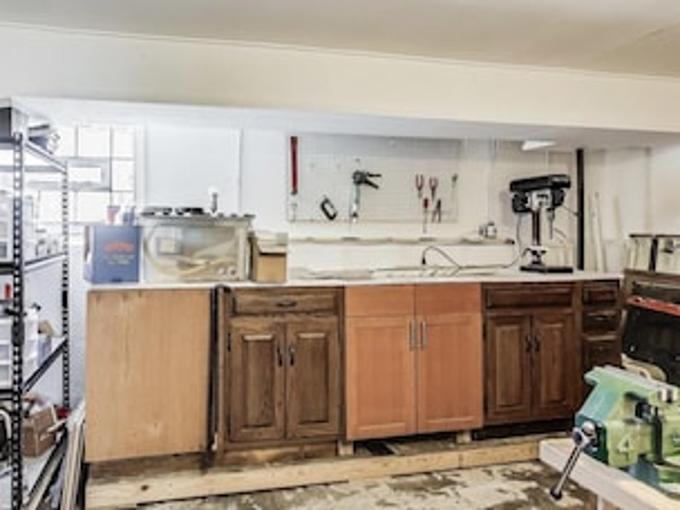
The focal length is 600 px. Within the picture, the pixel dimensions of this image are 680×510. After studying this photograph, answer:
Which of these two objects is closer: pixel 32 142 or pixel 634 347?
pixel 32 142

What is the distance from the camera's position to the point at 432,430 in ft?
11.5

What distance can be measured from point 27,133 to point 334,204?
1958 millimetres

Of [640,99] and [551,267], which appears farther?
[551,267]

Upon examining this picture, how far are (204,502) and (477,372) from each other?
172 cm

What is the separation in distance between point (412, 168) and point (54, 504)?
9.80ft

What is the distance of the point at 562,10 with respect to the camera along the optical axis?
2.55 m

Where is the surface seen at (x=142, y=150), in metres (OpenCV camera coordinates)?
(-1.24, -0.63, 3.69)

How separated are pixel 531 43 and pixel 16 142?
2.32m

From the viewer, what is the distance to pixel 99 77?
105 inches

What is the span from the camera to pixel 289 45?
115 inches

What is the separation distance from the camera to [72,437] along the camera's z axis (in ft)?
9.68

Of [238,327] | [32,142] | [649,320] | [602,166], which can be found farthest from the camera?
[602,166]

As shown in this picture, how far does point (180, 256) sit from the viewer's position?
3358 millimetres

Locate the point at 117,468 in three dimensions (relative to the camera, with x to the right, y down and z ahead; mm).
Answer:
(-1166, 1118, 2995)

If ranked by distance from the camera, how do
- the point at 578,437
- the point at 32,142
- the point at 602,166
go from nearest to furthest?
1. the point at 578,437
2. the point at 32,142
3. the point at 602,166

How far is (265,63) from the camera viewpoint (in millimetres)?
2894

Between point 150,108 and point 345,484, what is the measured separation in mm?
2171

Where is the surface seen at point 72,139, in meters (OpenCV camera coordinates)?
(-1.69, -0.71, 3.71)

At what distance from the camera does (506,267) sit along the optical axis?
4.46 meters

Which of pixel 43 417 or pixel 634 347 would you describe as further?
pixel 634 347

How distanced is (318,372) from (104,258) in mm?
1320

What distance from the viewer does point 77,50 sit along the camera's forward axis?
264 cm
